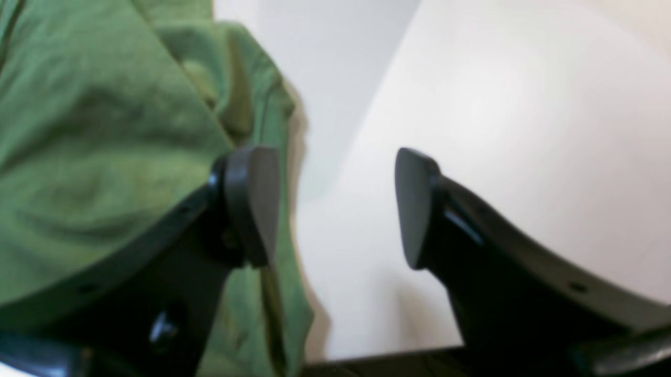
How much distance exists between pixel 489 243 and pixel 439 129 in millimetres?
194

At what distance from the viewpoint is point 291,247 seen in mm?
198

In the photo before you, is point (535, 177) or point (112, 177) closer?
point (112, 177)

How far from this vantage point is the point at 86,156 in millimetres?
179

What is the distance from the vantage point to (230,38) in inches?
8.07

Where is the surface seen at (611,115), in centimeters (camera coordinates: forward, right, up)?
(29.4, 28.6, 7.6)

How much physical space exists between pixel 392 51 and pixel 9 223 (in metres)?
0.287

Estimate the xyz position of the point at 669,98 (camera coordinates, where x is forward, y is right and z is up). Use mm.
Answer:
(323, 385, 105)

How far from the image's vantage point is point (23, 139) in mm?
168

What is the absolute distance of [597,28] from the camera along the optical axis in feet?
1.033

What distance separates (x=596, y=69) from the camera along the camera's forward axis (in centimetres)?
30.2

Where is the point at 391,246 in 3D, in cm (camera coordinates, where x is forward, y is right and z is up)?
(21.5, 4.1, -4.3)

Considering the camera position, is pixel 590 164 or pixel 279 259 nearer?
pixel 279 259

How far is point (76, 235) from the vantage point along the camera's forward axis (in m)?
0.169

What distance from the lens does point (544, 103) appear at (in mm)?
276

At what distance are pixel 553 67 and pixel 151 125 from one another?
1.197ft

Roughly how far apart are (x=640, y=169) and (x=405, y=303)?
29.3 centimetres

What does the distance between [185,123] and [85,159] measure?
6.3 centimetres

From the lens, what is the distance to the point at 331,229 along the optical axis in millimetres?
207

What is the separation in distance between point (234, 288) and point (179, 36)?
0.179 metres

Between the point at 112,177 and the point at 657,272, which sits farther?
the point at 657,272
